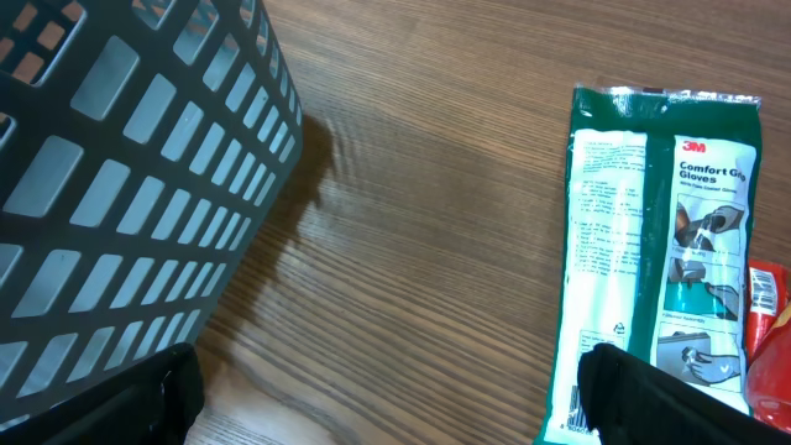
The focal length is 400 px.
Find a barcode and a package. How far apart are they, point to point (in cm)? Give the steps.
Barcode: pixel (761, 279), depth ≈ 28.4 cm
Package: pixel (663, 155), depth ≈ 30.1 cm
Offset in the image plane ≈ 11.0 cm
Depth offset = 30.1 − 28.4 = 1.7 cm
Total distance = √(offset in the image plane² + depth offset²) = √(11.0² + 1.7²) = 11.1 cm
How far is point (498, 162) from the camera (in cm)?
33.1
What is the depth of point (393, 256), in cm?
32.4
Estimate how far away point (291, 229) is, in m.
0.34
